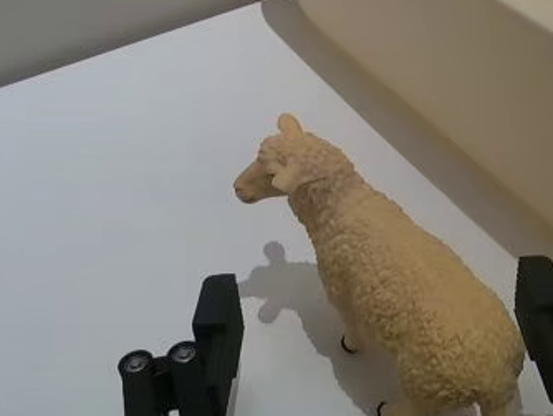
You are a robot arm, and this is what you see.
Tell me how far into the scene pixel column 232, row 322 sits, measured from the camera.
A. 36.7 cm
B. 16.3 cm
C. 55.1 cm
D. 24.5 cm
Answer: B. 16.3 cm
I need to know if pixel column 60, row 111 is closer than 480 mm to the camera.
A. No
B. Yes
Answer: B. Yes
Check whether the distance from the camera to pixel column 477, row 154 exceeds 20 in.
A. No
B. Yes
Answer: A. No
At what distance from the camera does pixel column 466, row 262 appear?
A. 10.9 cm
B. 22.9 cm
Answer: B. 22.9 cm
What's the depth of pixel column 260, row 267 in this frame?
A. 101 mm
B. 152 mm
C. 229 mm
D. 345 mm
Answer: C. 229 mm
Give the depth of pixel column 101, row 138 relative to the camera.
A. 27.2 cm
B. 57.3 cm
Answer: A. 27.2 cm
